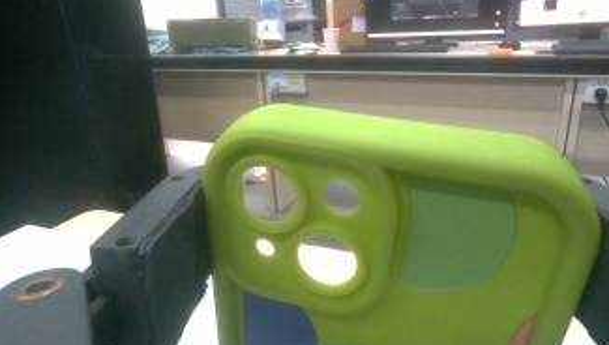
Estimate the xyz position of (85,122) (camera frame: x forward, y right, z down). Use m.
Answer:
(1.449, -0.751, -0.172)

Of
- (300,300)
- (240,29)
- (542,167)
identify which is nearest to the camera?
(542,167)

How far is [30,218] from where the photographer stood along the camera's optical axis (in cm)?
140.1

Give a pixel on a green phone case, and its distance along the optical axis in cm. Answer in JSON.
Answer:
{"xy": [398, 252], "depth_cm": 8.1}

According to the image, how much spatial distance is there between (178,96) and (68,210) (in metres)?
0.705

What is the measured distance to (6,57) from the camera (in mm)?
1294

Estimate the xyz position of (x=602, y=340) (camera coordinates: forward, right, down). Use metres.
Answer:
(0.075, 0.058, 0.032)

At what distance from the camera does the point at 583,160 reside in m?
1.363

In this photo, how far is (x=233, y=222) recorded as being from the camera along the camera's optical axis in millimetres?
89

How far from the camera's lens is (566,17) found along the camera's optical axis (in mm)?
1537

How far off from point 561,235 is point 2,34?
1598 mm

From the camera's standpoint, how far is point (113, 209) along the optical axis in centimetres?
156.1

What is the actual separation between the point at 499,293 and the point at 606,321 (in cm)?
2.0

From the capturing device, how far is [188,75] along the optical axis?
1887mm

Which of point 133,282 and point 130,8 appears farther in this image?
point 130,8

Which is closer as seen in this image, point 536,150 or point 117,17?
point 536,150

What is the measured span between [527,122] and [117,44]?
1.452 metres

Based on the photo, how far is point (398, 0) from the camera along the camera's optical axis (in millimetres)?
1759
